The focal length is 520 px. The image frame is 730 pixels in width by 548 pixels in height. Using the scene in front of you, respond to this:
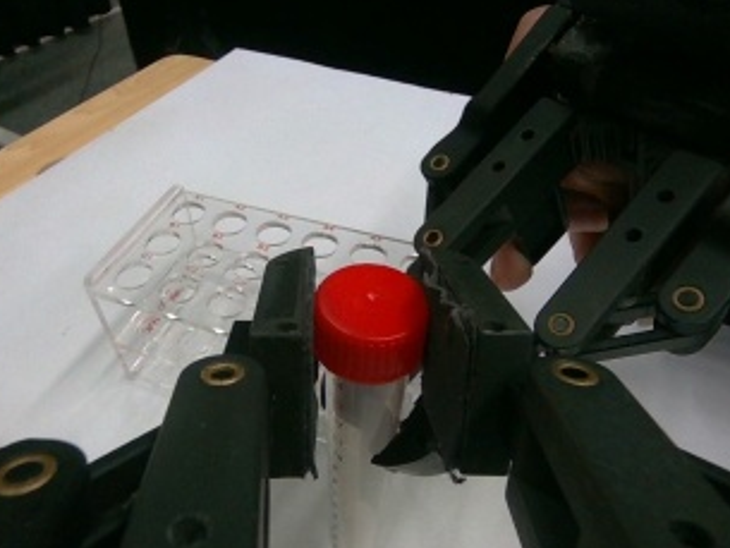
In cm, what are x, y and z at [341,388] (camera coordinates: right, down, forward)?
(-0.4, 2.0, 9.2)

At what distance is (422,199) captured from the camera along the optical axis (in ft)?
1.275

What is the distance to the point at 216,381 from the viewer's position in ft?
0.216

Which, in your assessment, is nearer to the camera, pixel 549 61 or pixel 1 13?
pixel 549 61

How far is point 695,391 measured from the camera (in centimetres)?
28.2

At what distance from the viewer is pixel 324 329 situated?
82 mm

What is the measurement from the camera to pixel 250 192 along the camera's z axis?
0.389 meters

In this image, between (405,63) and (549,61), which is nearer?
(549,61)

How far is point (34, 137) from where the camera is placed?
0.473m

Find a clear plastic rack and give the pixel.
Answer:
(221, 262)

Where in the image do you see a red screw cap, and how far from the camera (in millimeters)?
(374,324), 81 millimeters

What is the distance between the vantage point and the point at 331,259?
24.1cm

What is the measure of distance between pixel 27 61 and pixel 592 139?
2.529 meters

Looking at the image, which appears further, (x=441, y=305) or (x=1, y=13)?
(x=1, y=13)

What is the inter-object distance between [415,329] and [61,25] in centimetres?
268.3

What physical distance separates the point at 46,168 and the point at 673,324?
0.489 metres

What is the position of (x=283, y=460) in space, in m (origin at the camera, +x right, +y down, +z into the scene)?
(-0.012, 0.027, 0.075)

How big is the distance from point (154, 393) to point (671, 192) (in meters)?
0.243

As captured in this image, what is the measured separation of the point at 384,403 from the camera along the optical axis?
0.091 metres
